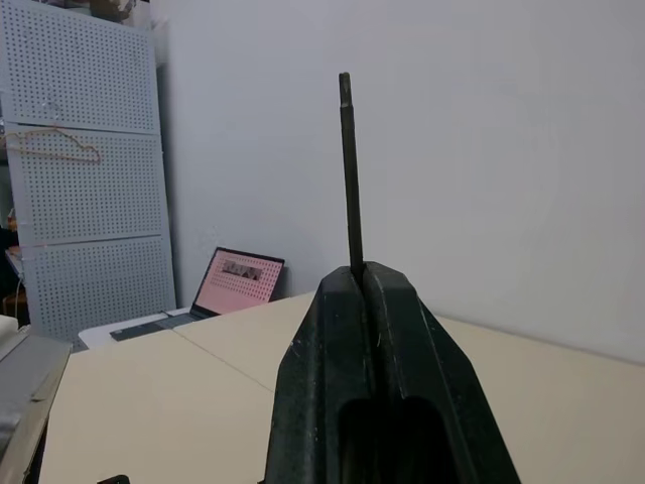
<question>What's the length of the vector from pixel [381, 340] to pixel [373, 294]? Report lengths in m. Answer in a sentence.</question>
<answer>The 3D distance between pixel [381, 340] and pixel [373, 294] comes to 0.013 m.</answer>
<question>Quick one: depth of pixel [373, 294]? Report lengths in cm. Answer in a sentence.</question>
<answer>The camera is separated from pixel [373, 294] by 8.1 cm.</answer>
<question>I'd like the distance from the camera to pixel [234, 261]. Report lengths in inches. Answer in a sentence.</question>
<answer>In this image, the depth of pixel [234, 261] is roughly 47.2 in.</answer>
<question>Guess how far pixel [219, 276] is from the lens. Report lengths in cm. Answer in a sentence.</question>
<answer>The distance from the camera to pixel [219, 276] is 122.3 cm.</answer>
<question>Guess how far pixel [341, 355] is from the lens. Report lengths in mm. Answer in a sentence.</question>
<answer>Pixel [341, 355] lies at roughly 63 mm from the camera.</answer>
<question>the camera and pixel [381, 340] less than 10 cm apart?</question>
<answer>yes</answer>
